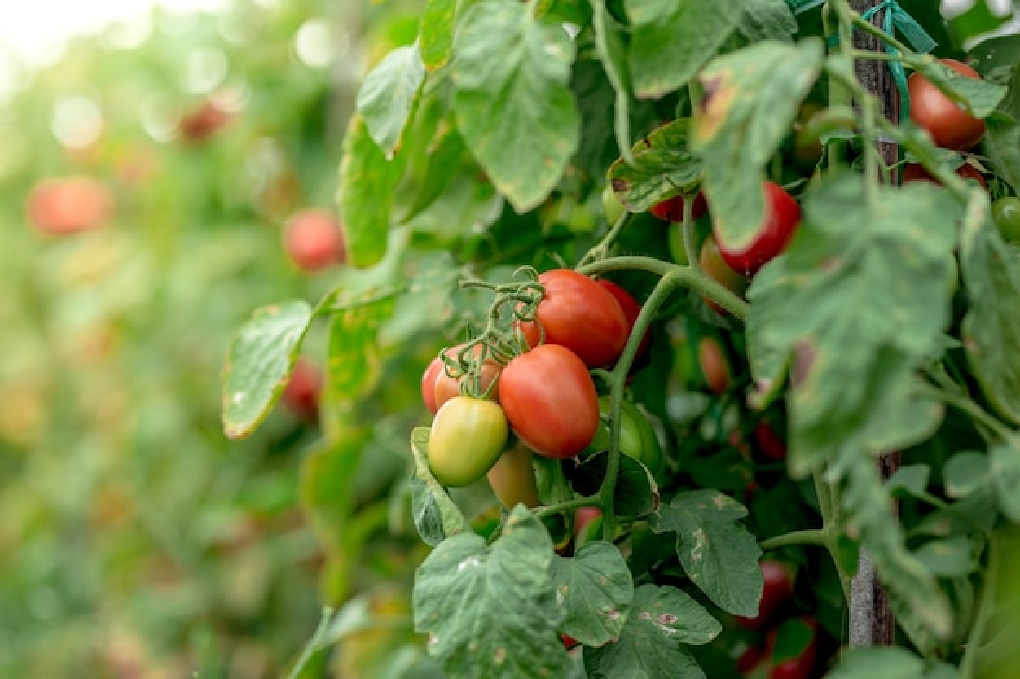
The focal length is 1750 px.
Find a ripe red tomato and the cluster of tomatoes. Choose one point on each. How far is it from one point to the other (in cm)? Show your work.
Ripe red tomato: at (549, 401), depth ≈ 90.9 cm
Cluster of tomatoes: at (535, 389), depth ≈ 91.4 cm
Gap in the image plane ≈ 1.0 cm
Depth gap = 91.4 − 90.9 = 0.5 cm
Distance = √(gap in the image plane² + depth gap²) = √(1.0² + 0.5²) = 1.1 cm
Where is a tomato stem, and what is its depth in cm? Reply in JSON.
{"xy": [677, 279], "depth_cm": 94.7}
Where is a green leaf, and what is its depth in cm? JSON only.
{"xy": [857, 316], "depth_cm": 72.5}
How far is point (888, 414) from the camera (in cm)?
72.9
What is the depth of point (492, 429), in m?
0.925
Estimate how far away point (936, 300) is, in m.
0.723
